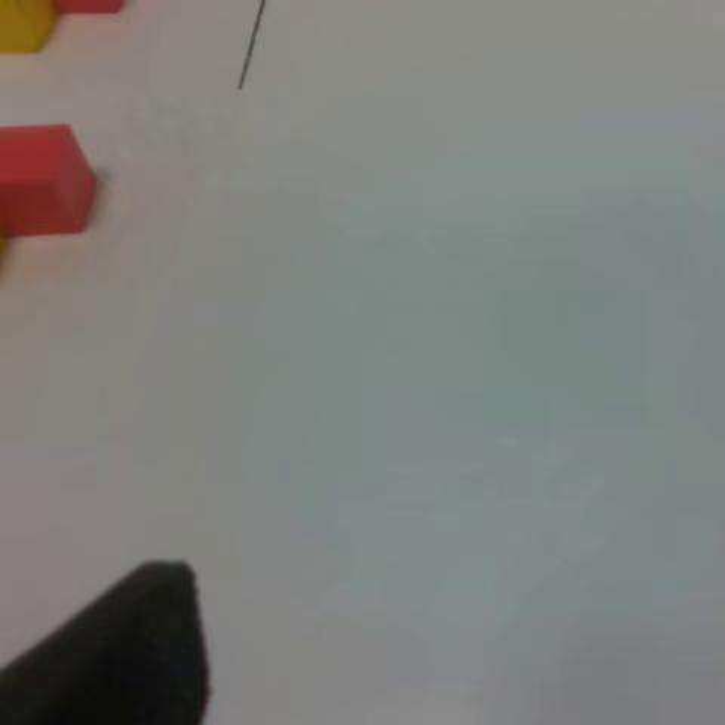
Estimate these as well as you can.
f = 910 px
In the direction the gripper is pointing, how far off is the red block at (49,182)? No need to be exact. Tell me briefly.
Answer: Roughly 36 cm ahead of the tips.
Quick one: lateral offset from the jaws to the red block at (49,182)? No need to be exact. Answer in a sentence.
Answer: That's 22 cm left.
